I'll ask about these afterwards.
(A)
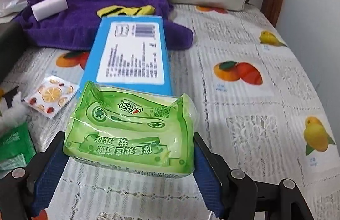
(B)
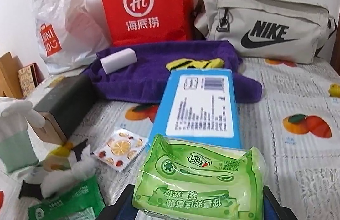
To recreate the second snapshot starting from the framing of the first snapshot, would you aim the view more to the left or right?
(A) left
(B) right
A
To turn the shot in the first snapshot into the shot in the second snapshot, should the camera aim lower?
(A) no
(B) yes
A
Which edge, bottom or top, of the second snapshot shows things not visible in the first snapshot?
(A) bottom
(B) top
B
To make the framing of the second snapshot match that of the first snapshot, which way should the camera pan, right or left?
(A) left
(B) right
B
